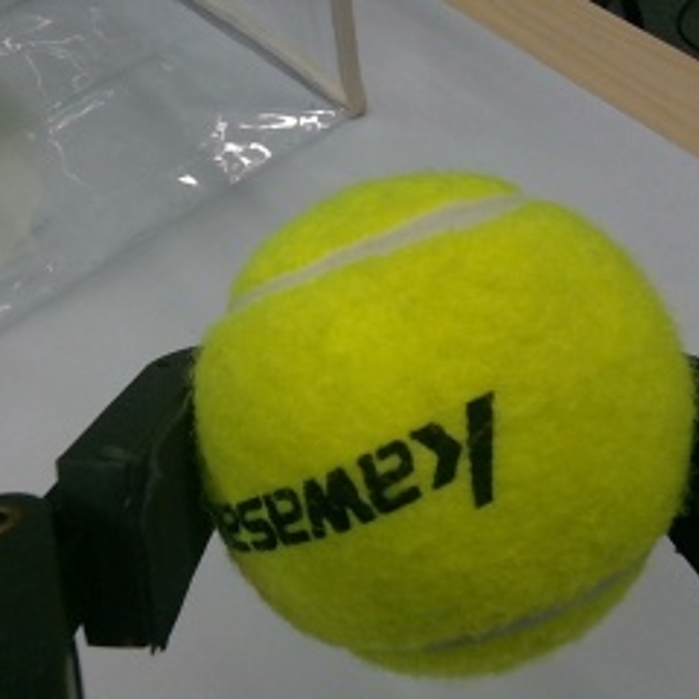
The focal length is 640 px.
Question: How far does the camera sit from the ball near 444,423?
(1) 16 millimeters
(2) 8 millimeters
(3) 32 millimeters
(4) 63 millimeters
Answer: (4) 63 millimeters

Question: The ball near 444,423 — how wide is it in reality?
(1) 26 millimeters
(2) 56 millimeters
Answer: (2) 56 millimeters

